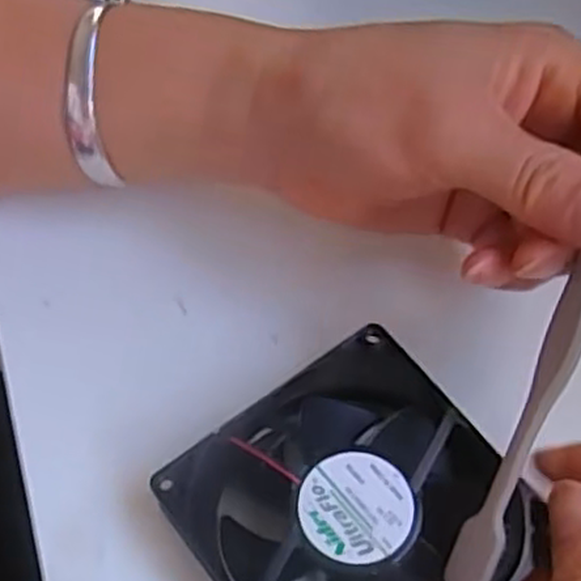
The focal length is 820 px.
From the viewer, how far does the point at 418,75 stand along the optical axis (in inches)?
9.52

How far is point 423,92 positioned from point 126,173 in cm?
11.5

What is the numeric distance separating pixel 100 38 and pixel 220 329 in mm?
104

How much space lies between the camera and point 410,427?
0.872ft

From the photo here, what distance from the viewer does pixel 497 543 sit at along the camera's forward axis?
228mm

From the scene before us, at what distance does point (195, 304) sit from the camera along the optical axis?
0.305 m

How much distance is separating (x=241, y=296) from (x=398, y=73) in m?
0.101

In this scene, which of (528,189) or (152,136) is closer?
(528,189)

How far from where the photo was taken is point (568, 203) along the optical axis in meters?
0.224

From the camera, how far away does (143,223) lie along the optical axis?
32.0 cm

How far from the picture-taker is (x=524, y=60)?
24.6 centimetres

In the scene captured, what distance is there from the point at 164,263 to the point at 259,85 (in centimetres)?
8.1

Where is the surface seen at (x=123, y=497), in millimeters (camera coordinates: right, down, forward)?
(-56, 69, 266)

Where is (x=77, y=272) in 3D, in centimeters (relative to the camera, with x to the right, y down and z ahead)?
(-8.0, -0.6, 31.1)

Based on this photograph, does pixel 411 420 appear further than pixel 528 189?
Yes

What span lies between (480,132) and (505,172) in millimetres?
13

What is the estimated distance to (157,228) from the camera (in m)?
0.319

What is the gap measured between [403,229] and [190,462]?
11.4 cm

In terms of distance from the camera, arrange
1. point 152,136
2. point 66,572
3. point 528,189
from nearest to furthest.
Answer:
1. point 528,189
2. point 66,572
3. point 152,136

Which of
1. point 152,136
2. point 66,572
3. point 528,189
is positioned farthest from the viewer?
point 152,136

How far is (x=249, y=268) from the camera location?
1.026 ft

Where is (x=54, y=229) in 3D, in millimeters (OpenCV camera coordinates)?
(-91, -22, 319)
